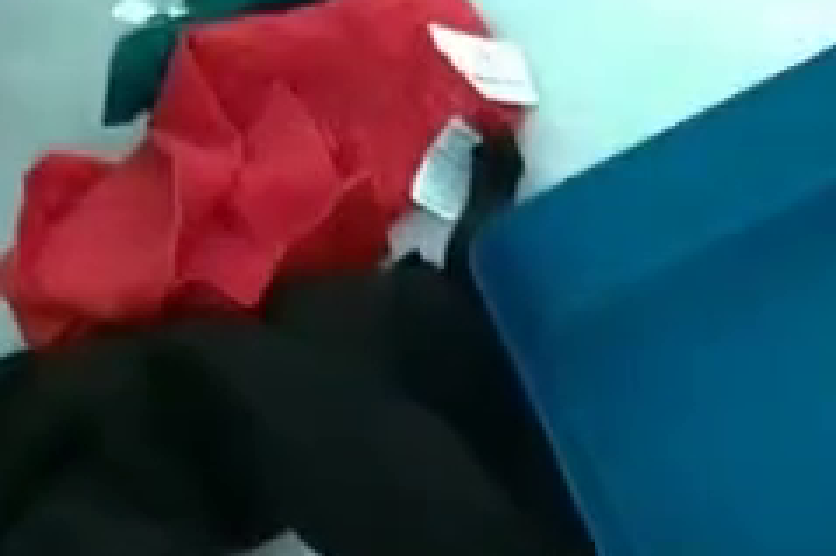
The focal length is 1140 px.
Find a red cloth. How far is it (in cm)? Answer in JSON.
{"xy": [313, 96], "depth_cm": 51.7}
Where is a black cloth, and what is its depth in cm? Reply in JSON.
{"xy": [89, 466], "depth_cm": 44.6}
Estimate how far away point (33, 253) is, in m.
0.51
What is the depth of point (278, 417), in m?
0.40
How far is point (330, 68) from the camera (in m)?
0.51
